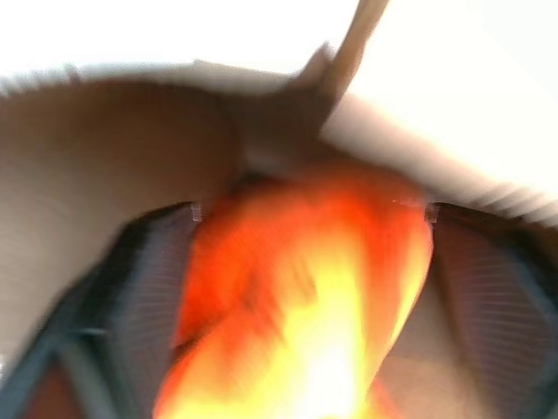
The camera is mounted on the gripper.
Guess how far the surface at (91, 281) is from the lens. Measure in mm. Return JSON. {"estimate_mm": 66}
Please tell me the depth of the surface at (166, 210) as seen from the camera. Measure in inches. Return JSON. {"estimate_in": 3.9}
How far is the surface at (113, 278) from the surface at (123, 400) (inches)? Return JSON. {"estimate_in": 0.8}
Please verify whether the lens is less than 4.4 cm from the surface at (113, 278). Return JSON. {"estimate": false}
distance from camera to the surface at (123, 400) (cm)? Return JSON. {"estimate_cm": 6.5}
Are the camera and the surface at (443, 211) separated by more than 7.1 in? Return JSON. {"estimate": false}
